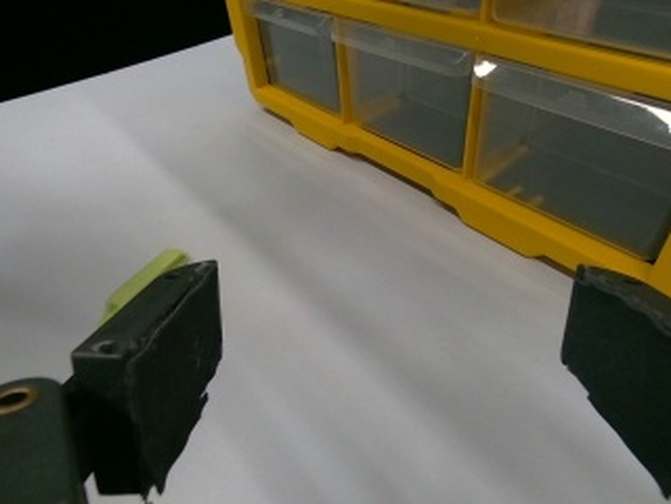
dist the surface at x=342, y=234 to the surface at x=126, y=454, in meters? about 0.243 meters
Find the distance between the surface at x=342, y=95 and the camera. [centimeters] about 35.2 centimeters
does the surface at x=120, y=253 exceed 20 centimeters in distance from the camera yes
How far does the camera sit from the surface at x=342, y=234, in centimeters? about 30.3 centimeters
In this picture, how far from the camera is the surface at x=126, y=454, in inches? about 2.6 inches
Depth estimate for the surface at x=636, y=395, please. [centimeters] about 7.8 centimeters
